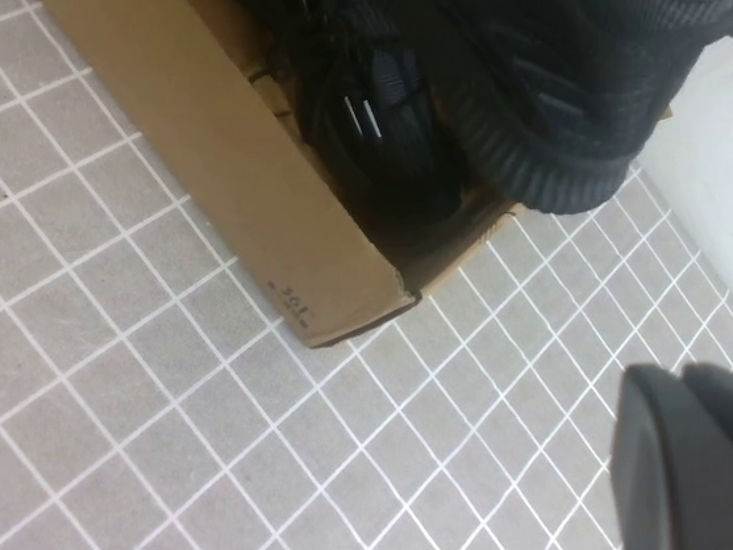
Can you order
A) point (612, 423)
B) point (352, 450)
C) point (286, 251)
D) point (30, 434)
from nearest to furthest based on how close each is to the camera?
point (30, 434)
point (286, 251)
point (352, 450)
point (612, 423)

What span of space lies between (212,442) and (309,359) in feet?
0.273

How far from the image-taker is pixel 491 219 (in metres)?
0.465

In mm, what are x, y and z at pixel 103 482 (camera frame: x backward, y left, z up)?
(-424, 140, -110)

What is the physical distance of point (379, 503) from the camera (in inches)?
19.82

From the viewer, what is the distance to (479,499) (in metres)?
0.543

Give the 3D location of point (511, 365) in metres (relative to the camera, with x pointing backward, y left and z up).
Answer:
(-0.594, -0.109, -0.068)

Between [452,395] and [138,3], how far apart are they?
0.321 m

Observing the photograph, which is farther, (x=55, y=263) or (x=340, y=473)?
(x=340, y=473)

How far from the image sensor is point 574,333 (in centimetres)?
63.8

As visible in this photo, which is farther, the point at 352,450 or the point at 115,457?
the point at 352,450

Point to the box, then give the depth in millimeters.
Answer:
[158,69], 439 millimeters

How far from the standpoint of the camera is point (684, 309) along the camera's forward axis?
2.355 feet

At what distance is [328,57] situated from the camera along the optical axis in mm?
506

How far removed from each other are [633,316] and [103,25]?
0.475 m

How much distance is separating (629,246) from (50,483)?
51.2 centimetres

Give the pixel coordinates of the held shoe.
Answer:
[581,69]

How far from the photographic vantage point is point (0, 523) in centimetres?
39.4

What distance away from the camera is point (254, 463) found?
46.9 cm
